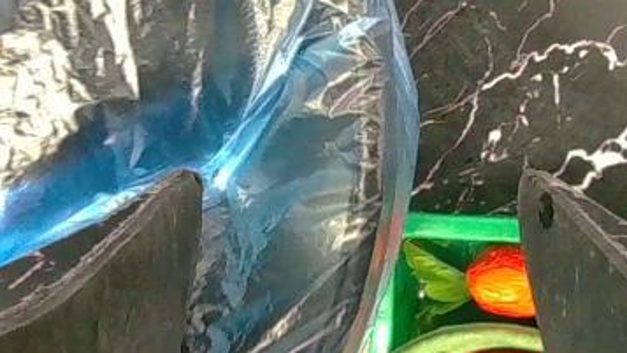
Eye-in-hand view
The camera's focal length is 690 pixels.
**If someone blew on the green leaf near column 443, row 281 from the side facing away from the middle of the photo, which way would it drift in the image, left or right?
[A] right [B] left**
B

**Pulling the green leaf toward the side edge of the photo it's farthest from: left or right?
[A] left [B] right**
A

